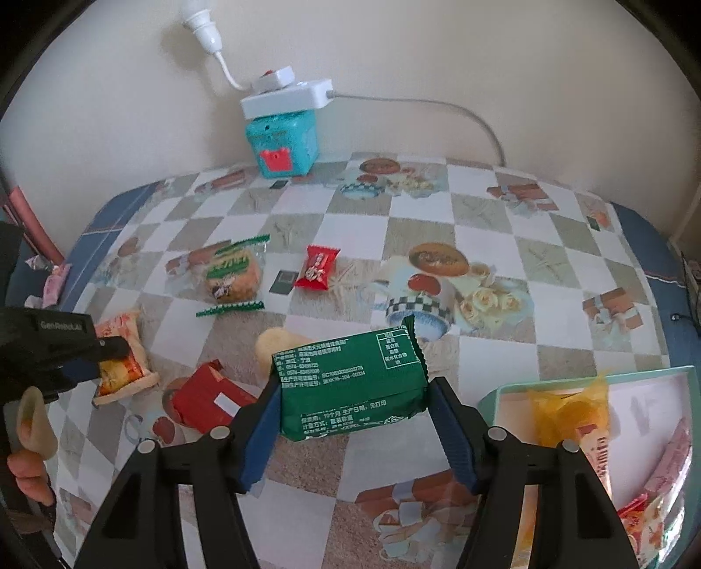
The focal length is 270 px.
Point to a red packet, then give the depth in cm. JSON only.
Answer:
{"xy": [205, 396], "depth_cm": 14.9}

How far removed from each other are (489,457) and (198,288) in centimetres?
26.5

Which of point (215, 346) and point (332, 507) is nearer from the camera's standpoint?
point (332, 507)

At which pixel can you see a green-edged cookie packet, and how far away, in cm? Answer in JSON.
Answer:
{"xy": [231, 273], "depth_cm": 20.9}

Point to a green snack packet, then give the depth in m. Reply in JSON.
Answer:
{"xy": [350, 385], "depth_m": 0.109}

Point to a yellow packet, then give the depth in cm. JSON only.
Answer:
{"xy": [565, 407], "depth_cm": 11.2}

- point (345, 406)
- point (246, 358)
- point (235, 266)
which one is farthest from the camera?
point (235, 266)

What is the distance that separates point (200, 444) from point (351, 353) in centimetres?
7.2

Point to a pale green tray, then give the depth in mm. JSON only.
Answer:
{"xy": [495, 394], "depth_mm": 132}

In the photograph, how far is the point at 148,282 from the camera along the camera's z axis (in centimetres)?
24.8

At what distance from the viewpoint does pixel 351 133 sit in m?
0.325

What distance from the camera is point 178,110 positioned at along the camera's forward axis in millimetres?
289

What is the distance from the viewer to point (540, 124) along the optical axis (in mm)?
241

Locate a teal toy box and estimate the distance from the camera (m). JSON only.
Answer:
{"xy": [282, 140], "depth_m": 0.272}

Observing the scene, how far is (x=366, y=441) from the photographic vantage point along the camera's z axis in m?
0.153

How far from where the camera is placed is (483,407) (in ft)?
0.472

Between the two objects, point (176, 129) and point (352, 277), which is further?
point (176, 129)

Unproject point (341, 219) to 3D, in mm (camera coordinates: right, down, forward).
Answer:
(-15, -91, 265)

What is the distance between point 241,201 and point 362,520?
35.5cm

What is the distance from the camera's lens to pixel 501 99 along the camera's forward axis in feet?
0.762

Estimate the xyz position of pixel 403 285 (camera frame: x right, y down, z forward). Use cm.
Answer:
(3.8, -1.9, 21.3)

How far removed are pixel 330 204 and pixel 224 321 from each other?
0.550ft

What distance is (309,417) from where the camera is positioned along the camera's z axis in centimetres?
10.4
